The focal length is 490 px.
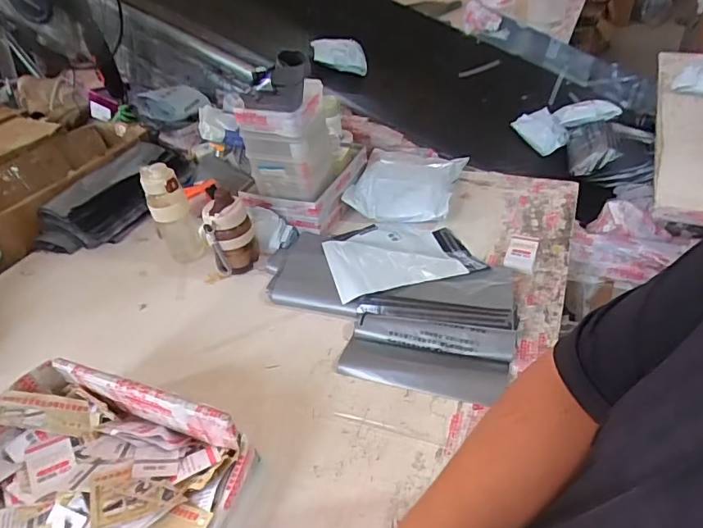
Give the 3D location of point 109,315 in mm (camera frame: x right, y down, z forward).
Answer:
(-480, 102, 966)

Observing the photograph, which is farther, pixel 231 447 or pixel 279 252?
pixel 279 252

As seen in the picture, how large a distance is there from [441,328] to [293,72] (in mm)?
488

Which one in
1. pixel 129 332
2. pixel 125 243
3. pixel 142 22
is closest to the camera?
pixel 129 332

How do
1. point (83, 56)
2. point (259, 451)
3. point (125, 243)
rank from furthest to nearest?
point (83, 56)
point (125, 243)
point (259, 451)

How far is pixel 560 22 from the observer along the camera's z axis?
7.898 ft

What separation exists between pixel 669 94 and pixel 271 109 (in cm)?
138.6

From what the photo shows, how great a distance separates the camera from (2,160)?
1334 millimetres

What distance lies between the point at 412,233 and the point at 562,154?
37.26 inches

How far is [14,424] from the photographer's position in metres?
0.67

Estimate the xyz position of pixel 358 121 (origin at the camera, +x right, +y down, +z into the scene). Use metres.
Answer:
(0.019, -0.393, 1.345)

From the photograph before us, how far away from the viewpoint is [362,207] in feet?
3.68

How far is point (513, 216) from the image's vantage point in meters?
1.11

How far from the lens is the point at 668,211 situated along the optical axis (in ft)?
3.53

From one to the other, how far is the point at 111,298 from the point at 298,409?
50.8cm

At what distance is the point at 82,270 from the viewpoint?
108.6 centimetres

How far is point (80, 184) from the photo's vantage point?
1.20 m

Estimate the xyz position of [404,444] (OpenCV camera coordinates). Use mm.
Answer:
(75, 257, 694)

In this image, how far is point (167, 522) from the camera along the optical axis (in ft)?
1.84

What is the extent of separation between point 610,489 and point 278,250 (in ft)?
2.80

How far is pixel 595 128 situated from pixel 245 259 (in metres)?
1.31

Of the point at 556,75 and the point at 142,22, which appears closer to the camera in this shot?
the point at 142,22

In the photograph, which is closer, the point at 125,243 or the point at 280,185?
the point at 280,185
